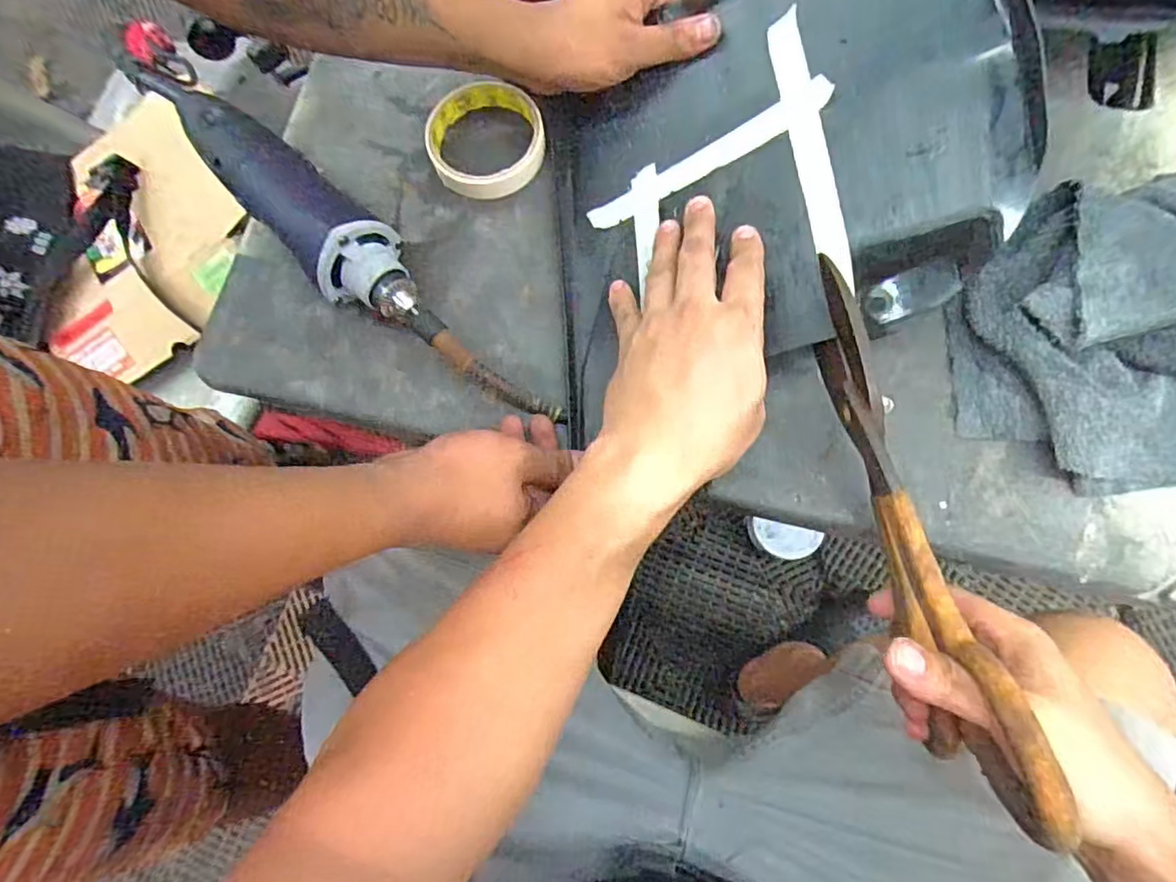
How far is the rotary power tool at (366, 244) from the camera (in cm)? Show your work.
Opposite edges: (159, 51), (520, 411)
True span parallel to the image plane ≈ 34.3 cm
Span in the image = √((520 − 159)² + (411 − 51)²) = 510 px
Focal length ≈ 610 px
Depth = focal length × true span ÷ span in the image = 610 × 34.3 ÷ 510 = 41.0 cm
